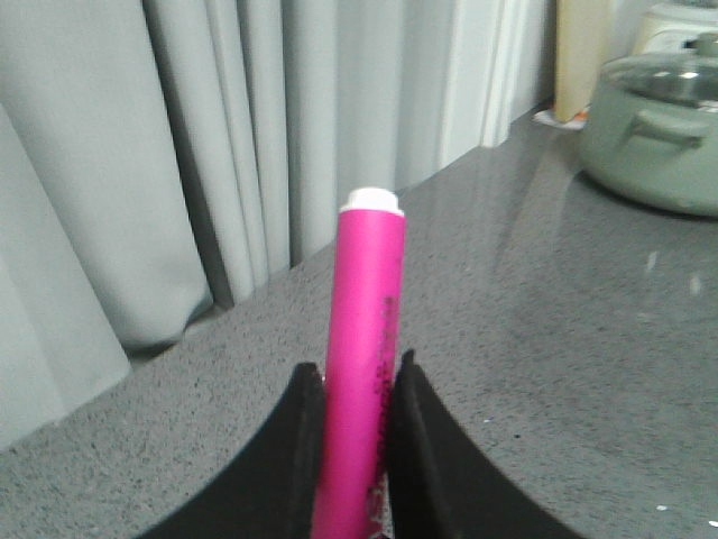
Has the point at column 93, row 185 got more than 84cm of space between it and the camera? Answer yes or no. No
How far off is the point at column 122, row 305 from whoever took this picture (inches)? I'd say 17.1in.
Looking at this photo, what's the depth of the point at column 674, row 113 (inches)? Approximately 22.8in.
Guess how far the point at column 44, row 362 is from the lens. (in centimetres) 35.0cm or so.
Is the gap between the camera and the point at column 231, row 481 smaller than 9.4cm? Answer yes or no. Yes
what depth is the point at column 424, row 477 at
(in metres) Close to 0.074m.
